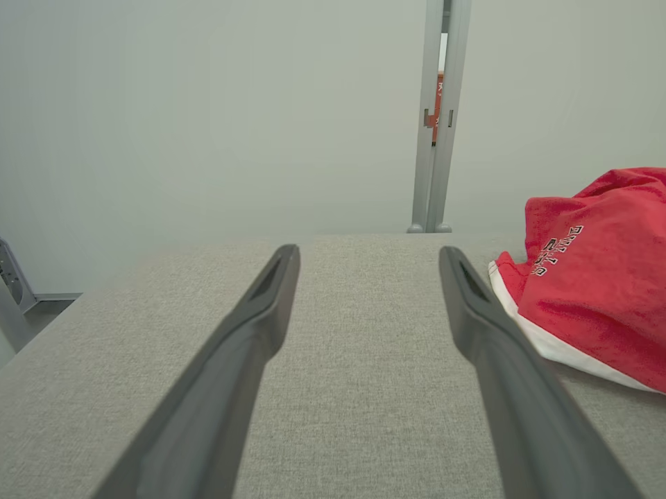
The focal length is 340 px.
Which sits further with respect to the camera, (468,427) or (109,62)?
(109,62)

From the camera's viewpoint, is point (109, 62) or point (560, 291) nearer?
point (560, 291)

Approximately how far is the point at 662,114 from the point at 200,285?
0.969 metres

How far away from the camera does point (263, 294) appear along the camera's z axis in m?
0.088

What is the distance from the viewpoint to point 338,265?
0.397 m

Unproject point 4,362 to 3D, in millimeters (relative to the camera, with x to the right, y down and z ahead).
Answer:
(-620, 215, 655)

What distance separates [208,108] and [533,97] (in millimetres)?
660

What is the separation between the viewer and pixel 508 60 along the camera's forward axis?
2.033ft

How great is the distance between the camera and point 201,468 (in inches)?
2.20

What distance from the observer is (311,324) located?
309 mm

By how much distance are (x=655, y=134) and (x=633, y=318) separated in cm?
76.8

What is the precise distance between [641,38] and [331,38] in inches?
24.24

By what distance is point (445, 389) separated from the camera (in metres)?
0.243

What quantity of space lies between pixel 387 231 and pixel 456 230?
0.167 metres

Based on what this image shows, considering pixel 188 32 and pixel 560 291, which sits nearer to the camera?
pixel 560 291

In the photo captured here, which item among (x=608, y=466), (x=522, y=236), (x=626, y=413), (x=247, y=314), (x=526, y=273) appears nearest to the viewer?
(x=608, y=466)

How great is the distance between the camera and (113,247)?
0.828 meters

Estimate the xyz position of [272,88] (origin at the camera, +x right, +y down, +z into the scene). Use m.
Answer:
(-0.117, -0.315, 0.657)

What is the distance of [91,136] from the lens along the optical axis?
2.305 feet

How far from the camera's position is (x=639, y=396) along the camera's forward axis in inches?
8.82

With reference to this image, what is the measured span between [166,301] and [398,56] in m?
0.580

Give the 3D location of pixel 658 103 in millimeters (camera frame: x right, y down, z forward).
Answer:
(702, -315, 645)

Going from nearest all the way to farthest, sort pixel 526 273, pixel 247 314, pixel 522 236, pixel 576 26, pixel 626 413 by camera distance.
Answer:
pixel 247 314 < pixel 626 413 < pixel 526 273 < pixel 522 236 < pixel 576 26
